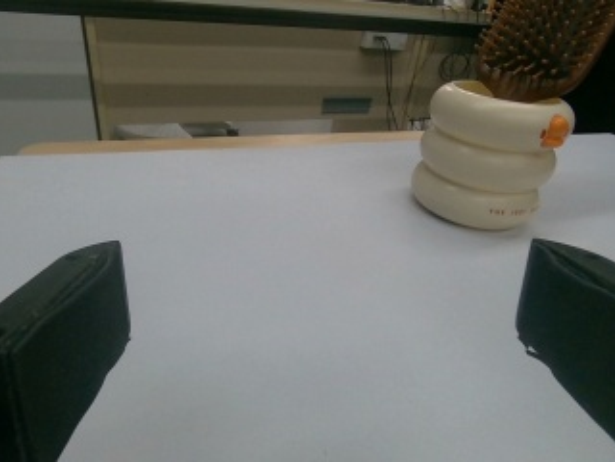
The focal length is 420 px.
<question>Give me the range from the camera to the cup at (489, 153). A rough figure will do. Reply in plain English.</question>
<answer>The cup at (489, 153) has a depth from the camera of 312mm.</answer>
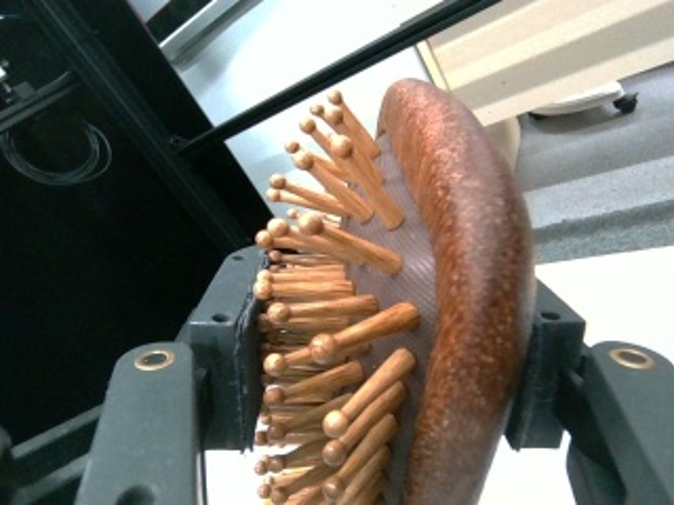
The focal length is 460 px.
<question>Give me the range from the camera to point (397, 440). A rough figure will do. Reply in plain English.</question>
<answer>Point (397, 440) has a depth from the camera of 87mm.</answer>
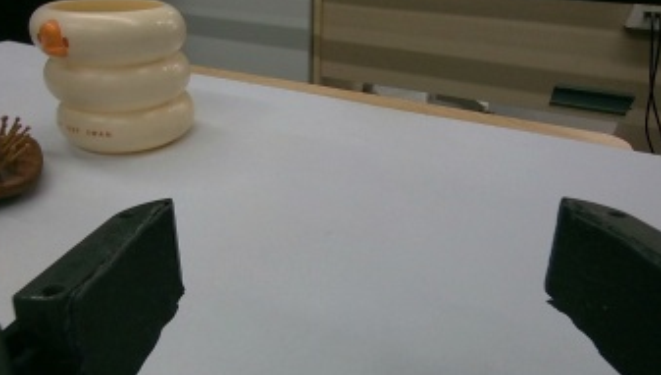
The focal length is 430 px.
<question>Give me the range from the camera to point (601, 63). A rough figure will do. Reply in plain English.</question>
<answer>Point (601, 63) has a depth from the camera of 1223mm.</answer>
